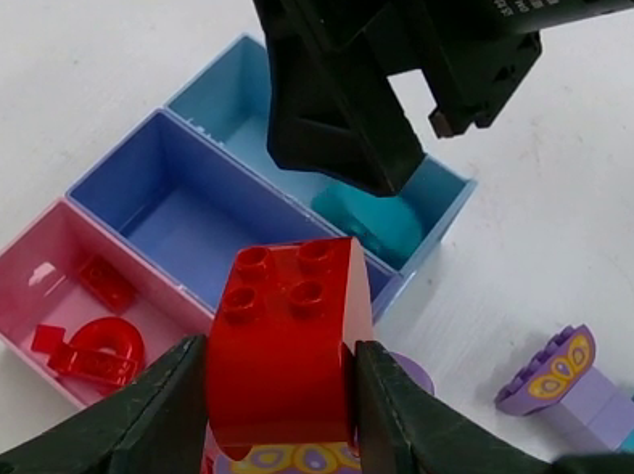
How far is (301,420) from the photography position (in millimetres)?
135

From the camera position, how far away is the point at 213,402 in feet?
0.449

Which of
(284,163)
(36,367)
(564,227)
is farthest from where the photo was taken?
(564,227)

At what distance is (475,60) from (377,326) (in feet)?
0.735

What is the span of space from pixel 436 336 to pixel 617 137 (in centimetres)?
21.4

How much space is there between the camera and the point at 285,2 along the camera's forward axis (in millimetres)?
175

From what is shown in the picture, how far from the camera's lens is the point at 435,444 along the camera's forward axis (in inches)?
3.24

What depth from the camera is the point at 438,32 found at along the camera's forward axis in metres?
0.178

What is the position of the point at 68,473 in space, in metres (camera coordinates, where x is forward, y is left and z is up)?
(0.070, 0.029, -0.027)

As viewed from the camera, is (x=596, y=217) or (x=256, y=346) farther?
(x=596, y=217)

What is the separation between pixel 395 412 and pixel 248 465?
0.232 ft

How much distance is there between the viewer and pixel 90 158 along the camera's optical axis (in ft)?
1.385

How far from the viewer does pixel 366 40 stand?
0.191 m

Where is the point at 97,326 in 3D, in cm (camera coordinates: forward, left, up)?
(35.5, 12.6, -5.2)

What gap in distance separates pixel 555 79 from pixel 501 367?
235 millimetres

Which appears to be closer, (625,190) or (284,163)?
(284,163)

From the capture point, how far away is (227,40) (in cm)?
47.7

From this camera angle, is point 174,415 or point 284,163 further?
point 284,163

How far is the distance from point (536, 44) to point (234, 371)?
158mm

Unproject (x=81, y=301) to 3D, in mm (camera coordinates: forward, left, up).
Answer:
(371, 141, -39)

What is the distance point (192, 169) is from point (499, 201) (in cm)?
20.7

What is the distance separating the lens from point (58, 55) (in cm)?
45.7

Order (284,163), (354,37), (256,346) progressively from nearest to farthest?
(256,346) → (354,37) → (284,163)
